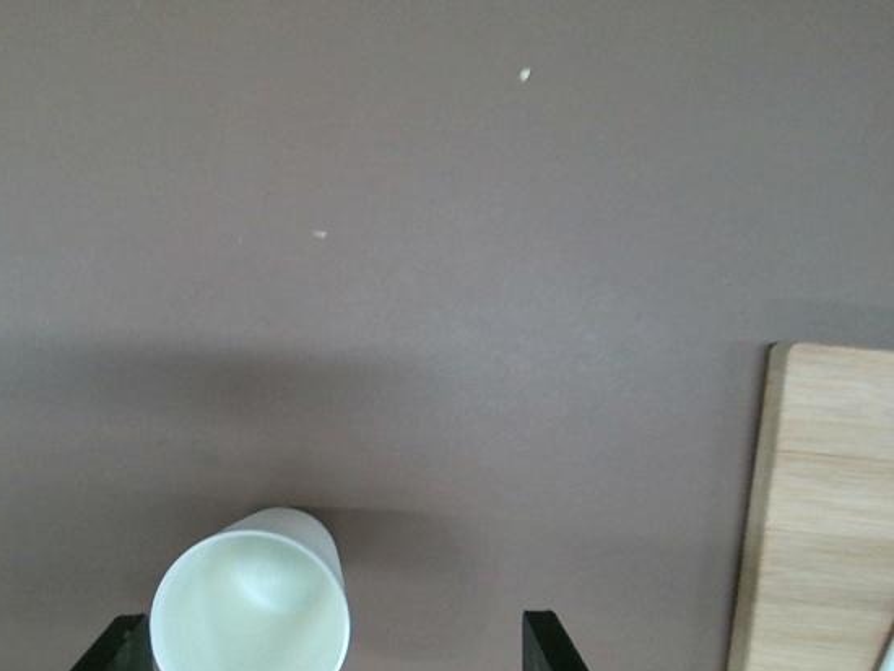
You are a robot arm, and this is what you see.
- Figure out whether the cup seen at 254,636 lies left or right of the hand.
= left
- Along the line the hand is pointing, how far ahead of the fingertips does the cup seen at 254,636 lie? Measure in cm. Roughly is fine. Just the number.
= 12
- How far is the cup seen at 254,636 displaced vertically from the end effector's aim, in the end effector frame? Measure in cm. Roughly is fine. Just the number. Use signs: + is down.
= 7
